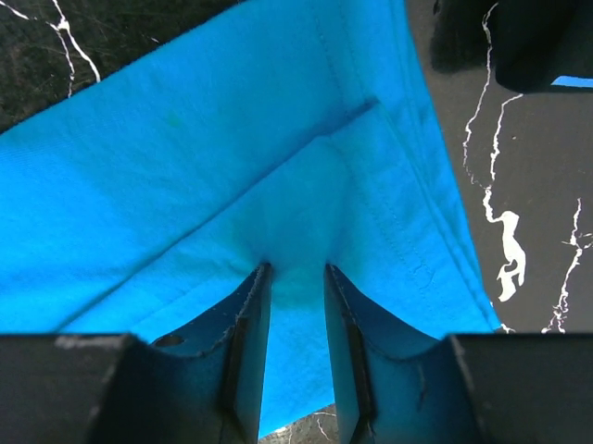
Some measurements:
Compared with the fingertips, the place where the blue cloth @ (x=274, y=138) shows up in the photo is higher.
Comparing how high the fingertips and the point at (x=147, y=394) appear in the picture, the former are higher.
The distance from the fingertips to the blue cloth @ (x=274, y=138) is 6 centimeters.
